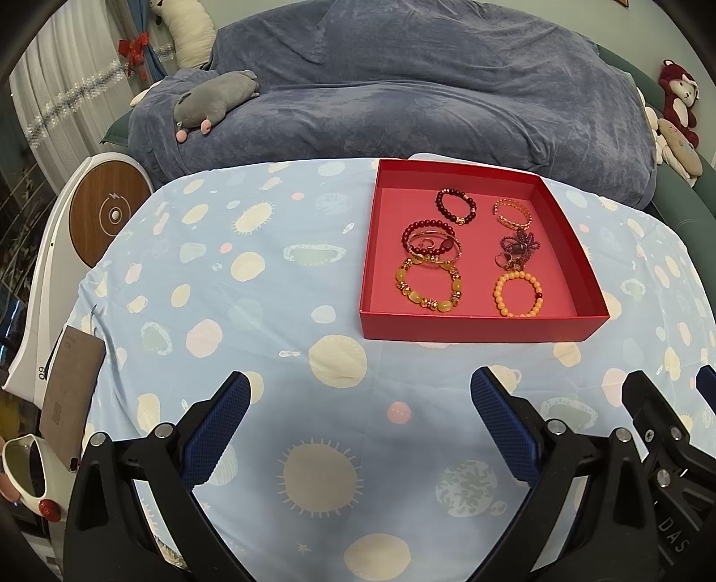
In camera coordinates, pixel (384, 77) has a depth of 35.2 in.
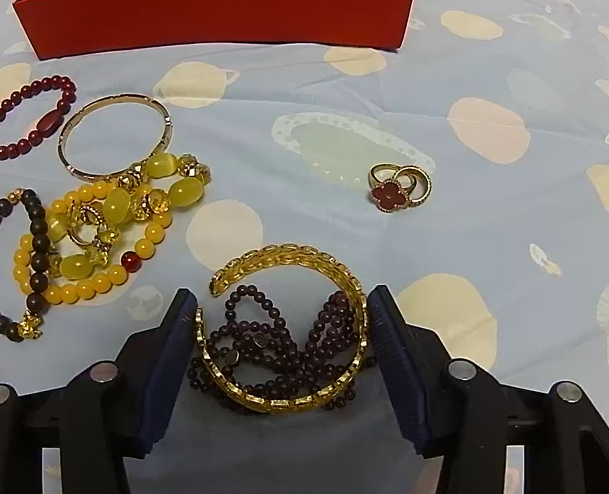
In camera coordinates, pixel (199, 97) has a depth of 6.8 in.
